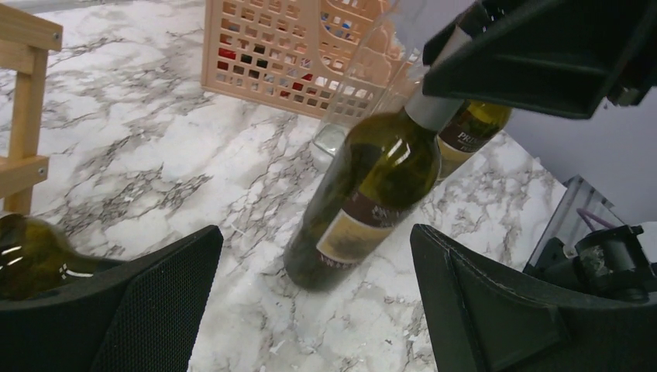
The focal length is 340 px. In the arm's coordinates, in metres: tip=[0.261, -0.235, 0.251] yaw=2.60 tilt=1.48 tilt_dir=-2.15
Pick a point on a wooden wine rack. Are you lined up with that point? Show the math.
Wooden wine rack: at (30, 35)
Spot straight below the gripper: (243, 336)
Error right in the picture ≈ -0.184 m
Error up in the picture ≈ 0.143 m
Picture right, in the arm's axes = (cos(yaw), sin(yaw)) = (cos(2.60), sin(2.60)) = (-0.857, 0.516)
Picture up, in the arm's axes = (-sin(yaw), cos(yaw)) = (-0.516, -0.857)
Move = error right * picture right + error up * picture up = -0.184 * (-0.857, 0.516) + 0.143 * (-0.516, -0.857) = (0.084, -0.217) m
Goal = tip + move = (0.261, -0.235) + (0.084, -0.217) = (0.345, -0.452) m
Distance to move = sqrt(0.084^2 + (-0.217)^2) = 0.233 m
Lined up (within 0.02 m)? 0.233 >= 0.02, so no
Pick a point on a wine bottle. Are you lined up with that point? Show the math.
Wine bottle: at (479, 119)
Spot straight below the gripper: (243, 336)
Error right in the picture ≈ 0.185 m
Error up in the picture ≈ 0.179 m
Picture right, in the arm's axes = (cos(yaw), sin(yaw)) = (cos(2.60), sin(2.60)) = (-0.857, 0.516)
Picture up, in the arm's axes = (-sin(yaw), cos(yaw)) = (-0.516, -0.857)
Move = error right * picture right + error up * picture up = 0.185 * (-0.857, 0.516) + 0.179 * (-0.516, -0.857) = (-0.251, -0.058) m
Goal = tip + move = (0.261, -0.235) + (-0.251, -0.058) = (0.010, -0.293) m
Distance to move = sqrt((-0.251)^2 + (-0.058)^2) = 0.258 m
Lined up (within 0.02 m)? 0.258 >= 0.02, so no
